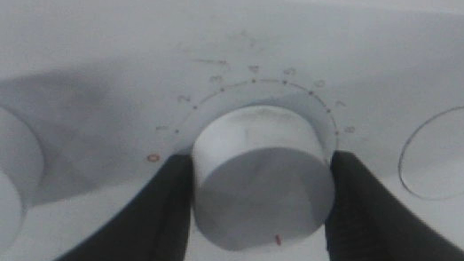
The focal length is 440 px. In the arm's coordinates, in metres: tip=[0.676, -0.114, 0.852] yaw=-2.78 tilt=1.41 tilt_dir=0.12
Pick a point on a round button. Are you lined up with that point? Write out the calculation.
Round button: at (451, 153)
Where the gripper would land if lowered vertically: (409, 179)
Error right in the picture ≈ -0.002 m
Error up in the picture ≈ 0.007 m
Picture right, in the arm's axes = (cos(yaw), sin(yaw)) = (cos(-2.78), sin(-2.78)) = (-0.935, -0.354)
Picture up, in the arm's axes = (-sin(yaw), cos(yaw)) = (0.354, -0.935)
Move = error right × picture right + error up × picture up = -0.002 × (-0.935, -0.354) + 0.007 × (0.354, -0.935) = (0.004, -0.006) m
Target = tip + move = (0.676, -0.114) + (0.004, -0.006) = (0.680, -0.120) m
Length of the move = √(0.004² + (-0.006)²) = 0.007 m
Lined up (within 0.02 m)? 0.007 < 0.02, so yes
